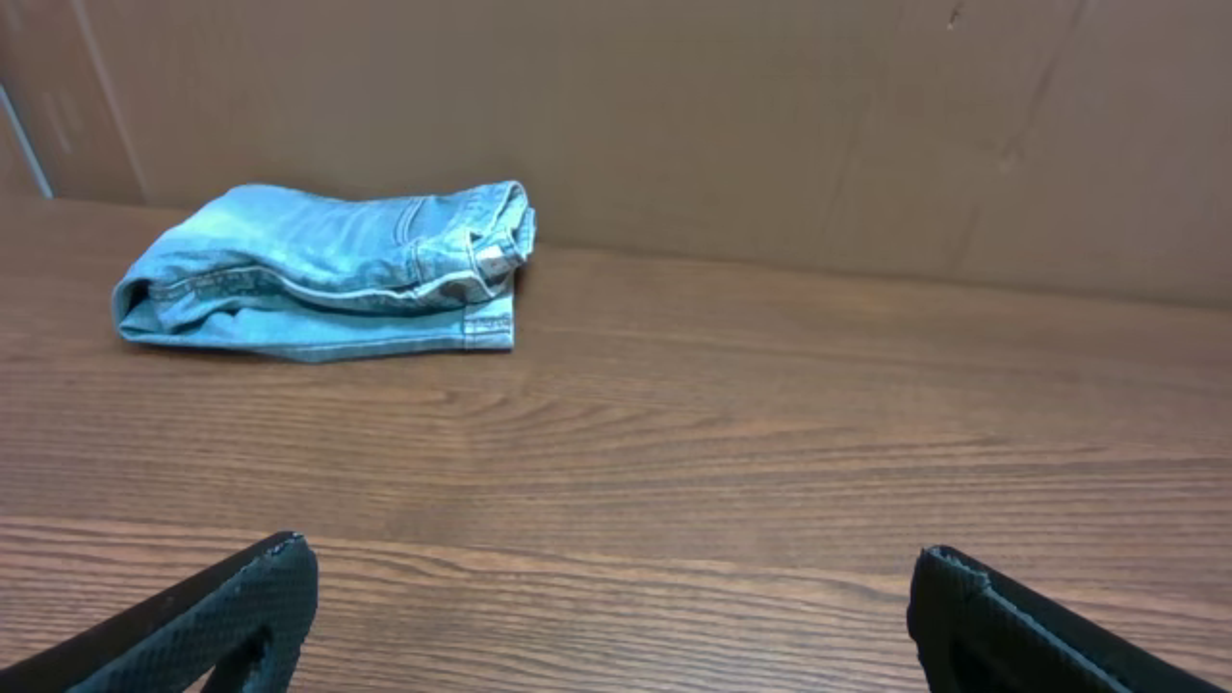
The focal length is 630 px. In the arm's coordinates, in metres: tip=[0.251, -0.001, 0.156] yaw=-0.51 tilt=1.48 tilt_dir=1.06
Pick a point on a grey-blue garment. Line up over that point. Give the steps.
Grey-blue garment: at (297, 276)
Going straight down, the gripper lands: below the image
Error right in the image: about -0.202 m
Error up in the image: about 0.311 m
Image right, in the arm's axes = (cos(yaw), sin(yaw)) = (cos(-0.51), sin(-0.51)) = (0.873, -0.488)
Image up, in the arm's axes = (-sin(yaw), cos(yaw)) = (0.488, 0.873)
Move = error right * image right + error up * image up = -0.202 * (0.873, -0.488) + 0.311 * (0.488, 0.873) = (-0.025, 0.370) m
Goal = tip + move = (0.251, -0.001) + (-0.025, 0.370) = (0.226, 0.369) m
Length of the move = sqrt((-0.025)^2 + 0.370^2) = 0.371 m
Already lined up (within 0.02 m)? 0.371 >= 0.02, so no
